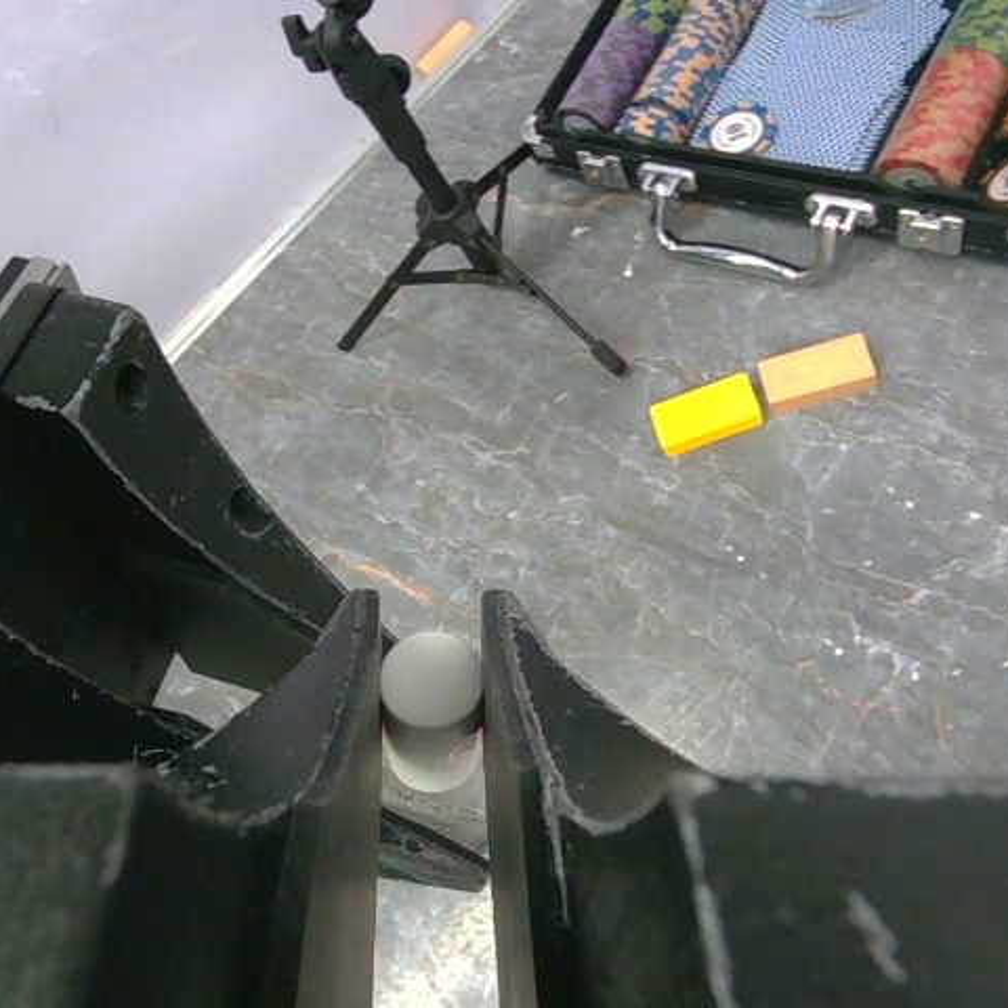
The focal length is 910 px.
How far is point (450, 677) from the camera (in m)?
0.13
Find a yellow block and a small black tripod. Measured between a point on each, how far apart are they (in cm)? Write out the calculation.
Yellow block: pixel (706, 414), depth: about 45.3 cm
Small black tripod: pixel (372, 74), depth: about 41.2 cm
Offset in the image plane: about 22.3 cm
Depth offset = 45.3 - 41.2 = 4.1 cm
Straight-line distance = sqrt(offset in the image plane^2 + depth offset^2) = sqrt(22.3^2 + 4.1^2) = 22.7 cm
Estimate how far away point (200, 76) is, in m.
0.62
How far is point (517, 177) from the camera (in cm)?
58.0
